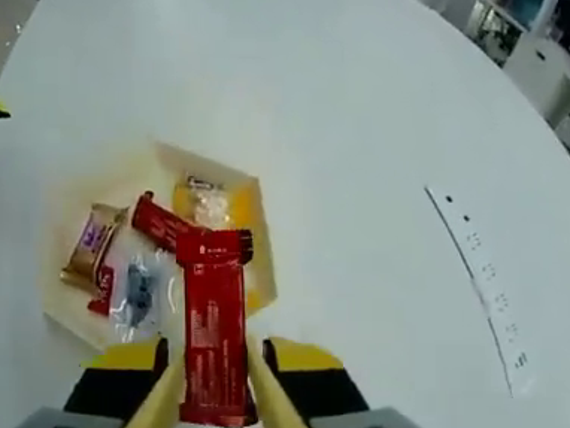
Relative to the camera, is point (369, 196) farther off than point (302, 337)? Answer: Yes
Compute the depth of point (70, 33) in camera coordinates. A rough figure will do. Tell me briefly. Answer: Roughly 441 mm.
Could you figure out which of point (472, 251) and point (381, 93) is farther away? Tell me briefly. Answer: Point (381, 93), by depth.
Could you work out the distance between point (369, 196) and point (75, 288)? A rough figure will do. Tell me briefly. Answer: Straight line: 315 mm.
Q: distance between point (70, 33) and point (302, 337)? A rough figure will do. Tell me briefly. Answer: Best guess: 662 mm.
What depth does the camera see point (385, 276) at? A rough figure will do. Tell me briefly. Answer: 302 mm.
